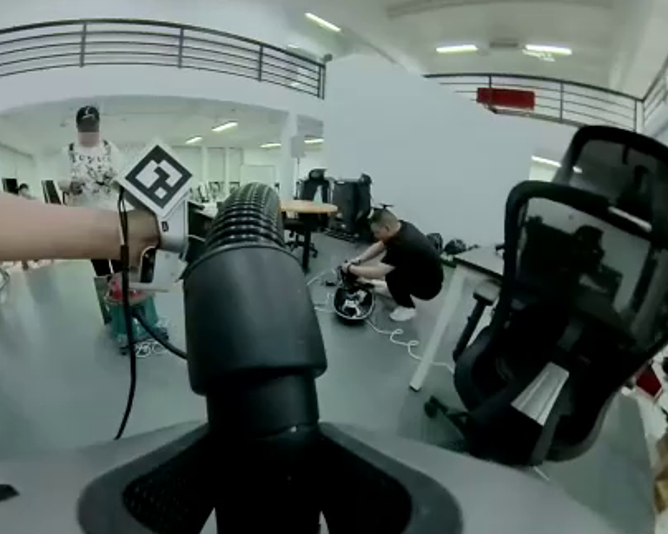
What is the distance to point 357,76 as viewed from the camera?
15.075 ft

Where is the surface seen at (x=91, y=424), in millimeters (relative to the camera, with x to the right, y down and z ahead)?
(-1112, 733, 679)

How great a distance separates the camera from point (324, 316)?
2023 mm

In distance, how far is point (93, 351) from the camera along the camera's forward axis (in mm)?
1100

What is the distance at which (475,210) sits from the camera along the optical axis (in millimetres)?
3833

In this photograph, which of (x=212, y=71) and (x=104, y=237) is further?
(x=212, y=71)

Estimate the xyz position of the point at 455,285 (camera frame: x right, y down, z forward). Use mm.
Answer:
(569, 74, 1165)

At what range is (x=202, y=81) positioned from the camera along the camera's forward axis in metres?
3.373

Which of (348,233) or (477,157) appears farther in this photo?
(348,233)

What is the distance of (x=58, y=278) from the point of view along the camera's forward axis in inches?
76.35

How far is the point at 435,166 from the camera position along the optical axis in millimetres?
4060

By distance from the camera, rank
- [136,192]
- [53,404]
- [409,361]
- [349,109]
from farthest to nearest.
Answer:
[349,109] > [409,361] > [53,404] > [136,192]

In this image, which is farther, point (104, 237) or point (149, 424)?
point (149, 424)

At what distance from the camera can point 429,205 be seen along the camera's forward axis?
423.5cm

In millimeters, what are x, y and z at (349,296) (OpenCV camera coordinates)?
(133, 242, 2085)

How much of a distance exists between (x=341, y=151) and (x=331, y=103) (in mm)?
1168

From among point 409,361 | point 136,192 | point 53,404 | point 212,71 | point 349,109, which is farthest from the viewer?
point 349,109

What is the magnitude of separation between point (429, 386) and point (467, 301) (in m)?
1.712

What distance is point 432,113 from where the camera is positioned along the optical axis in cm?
390.9

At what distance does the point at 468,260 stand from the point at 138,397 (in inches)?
70.05

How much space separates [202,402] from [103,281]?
1109mm

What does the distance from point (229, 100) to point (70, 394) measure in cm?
479.2

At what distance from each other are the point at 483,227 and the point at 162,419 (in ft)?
14.727
